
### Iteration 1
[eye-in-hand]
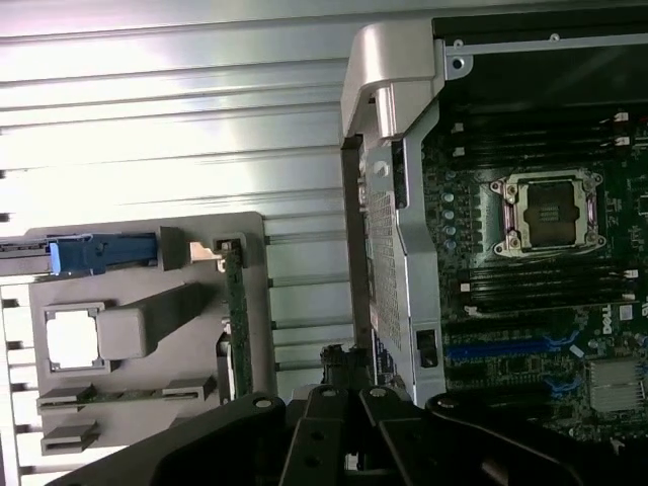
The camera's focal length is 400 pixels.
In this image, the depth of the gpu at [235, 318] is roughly 30 centimetres.
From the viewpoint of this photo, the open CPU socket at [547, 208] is 35 centimetres away.

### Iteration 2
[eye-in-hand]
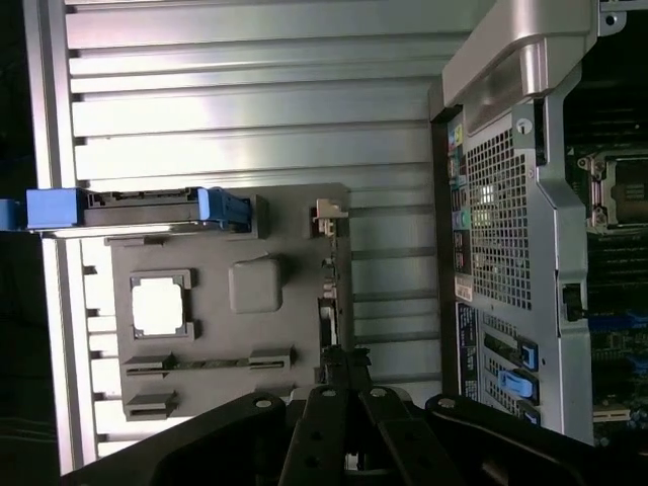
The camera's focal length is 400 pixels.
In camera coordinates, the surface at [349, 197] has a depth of 37 centimetres.
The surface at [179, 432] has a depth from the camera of 9 centimetres.
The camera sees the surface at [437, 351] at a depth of 37 centimetres.

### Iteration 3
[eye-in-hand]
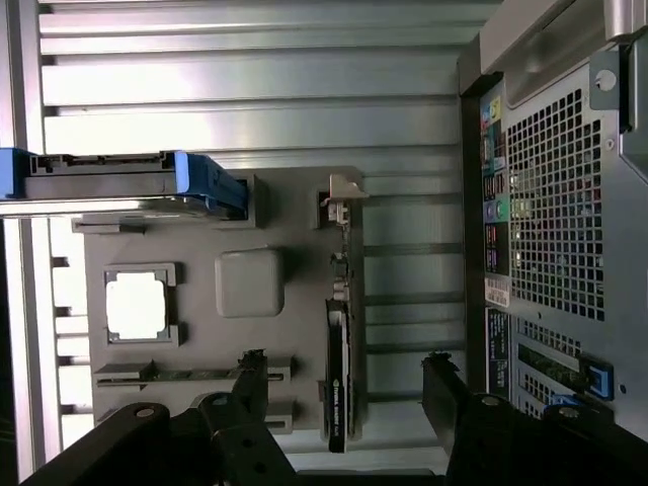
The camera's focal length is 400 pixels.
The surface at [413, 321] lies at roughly 32 centimetres from the camera.
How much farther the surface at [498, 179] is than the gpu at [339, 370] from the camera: 4 centimetres.
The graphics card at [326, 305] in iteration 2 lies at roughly 30 centimetres from the camera.
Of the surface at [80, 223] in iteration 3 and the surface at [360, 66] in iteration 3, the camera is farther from the surface at [360, 66] in iteration 3.

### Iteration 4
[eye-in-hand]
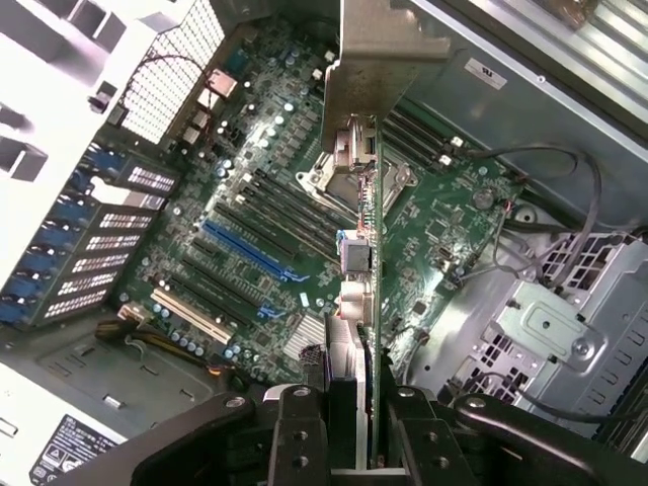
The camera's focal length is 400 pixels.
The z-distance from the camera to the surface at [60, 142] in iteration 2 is 36 centimetres.
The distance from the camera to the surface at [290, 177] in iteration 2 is 37 centimetres.
